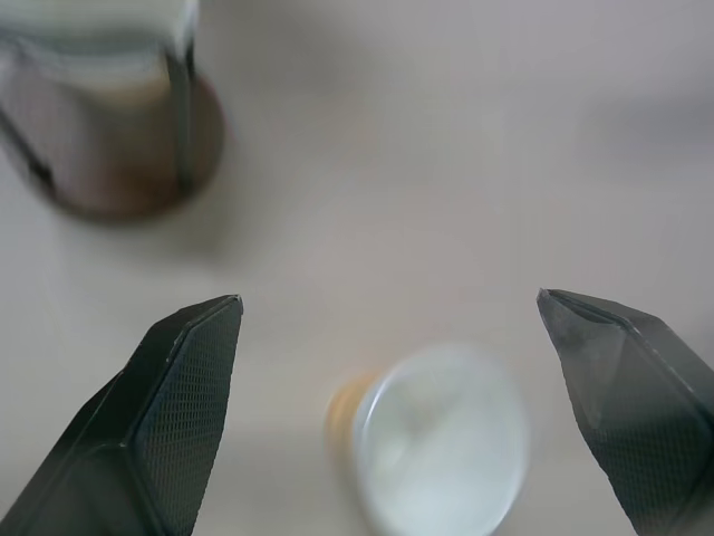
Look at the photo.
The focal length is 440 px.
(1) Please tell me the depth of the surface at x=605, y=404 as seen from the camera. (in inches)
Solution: 3 in.
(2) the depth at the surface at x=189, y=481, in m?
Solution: 0.07 m.
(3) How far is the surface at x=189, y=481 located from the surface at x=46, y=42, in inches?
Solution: 5 in.
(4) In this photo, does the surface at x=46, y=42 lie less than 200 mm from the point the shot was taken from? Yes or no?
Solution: Yes.
